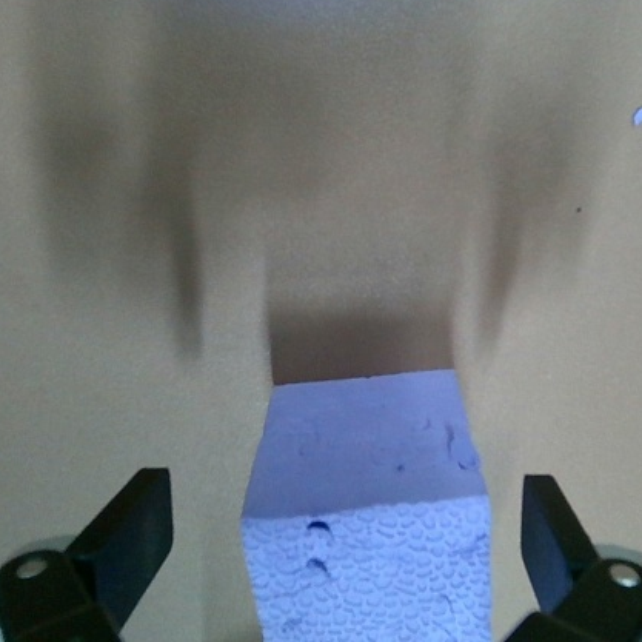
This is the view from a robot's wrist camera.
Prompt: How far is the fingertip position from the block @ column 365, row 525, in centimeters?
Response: 3.4 cm.

